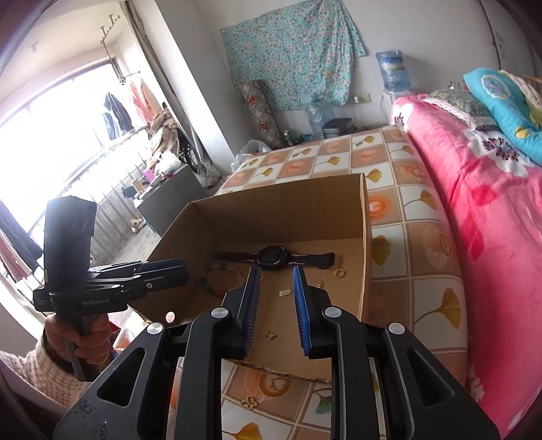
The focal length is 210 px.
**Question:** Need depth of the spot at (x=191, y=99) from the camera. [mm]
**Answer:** 1460 millimeters

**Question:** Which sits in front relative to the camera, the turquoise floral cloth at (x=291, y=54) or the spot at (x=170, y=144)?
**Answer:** the turquoise floral cloth at (x=291, y=54)

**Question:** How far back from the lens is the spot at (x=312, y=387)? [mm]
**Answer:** 167 millimeters

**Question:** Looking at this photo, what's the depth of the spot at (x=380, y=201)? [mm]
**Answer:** 326 millimeters

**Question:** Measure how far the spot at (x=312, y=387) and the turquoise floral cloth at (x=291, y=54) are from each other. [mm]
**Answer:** 2121 millimeters

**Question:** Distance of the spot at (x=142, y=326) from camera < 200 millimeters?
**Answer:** no

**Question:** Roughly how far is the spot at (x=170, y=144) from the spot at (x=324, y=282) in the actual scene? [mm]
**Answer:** 1985 millimeters

